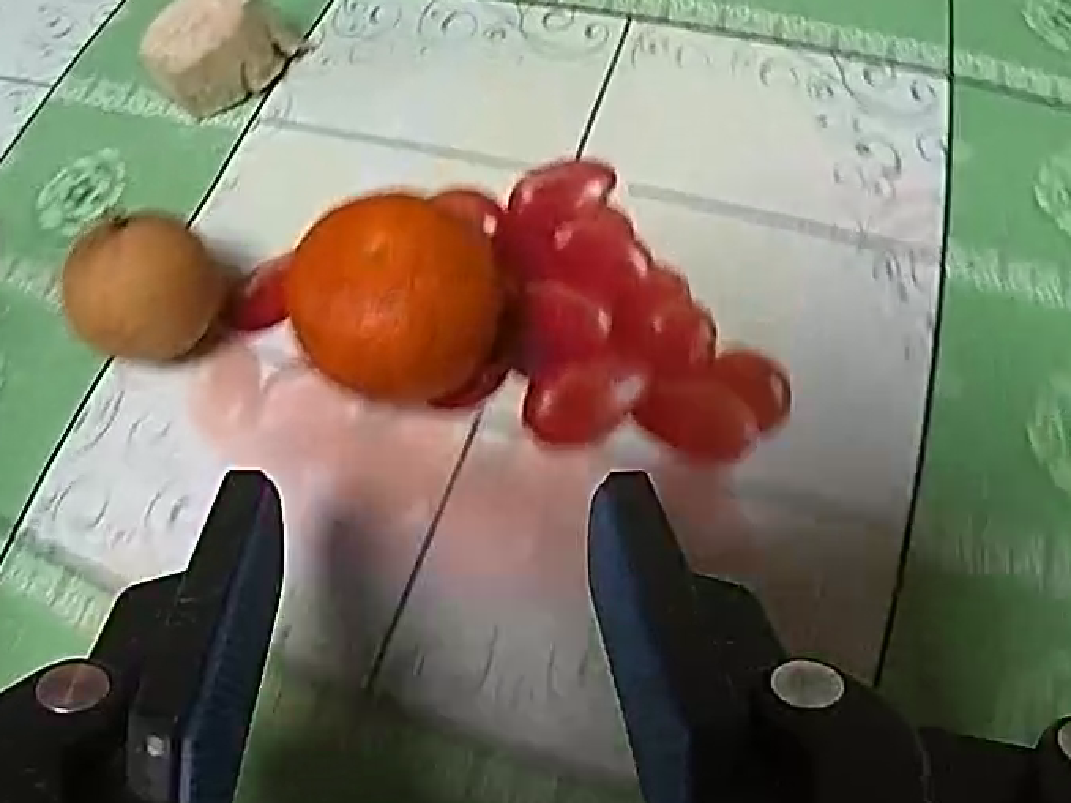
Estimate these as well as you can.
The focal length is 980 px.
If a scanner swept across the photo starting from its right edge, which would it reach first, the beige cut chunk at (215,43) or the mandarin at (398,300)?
the mandarin
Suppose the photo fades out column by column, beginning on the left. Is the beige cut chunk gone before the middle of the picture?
yes
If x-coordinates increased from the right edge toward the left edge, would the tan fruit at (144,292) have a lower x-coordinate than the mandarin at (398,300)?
no
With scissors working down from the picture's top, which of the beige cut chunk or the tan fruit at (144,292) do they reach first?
the beige cut chunk
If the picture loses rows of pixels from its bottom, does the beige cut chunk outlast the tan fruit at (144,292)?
yes
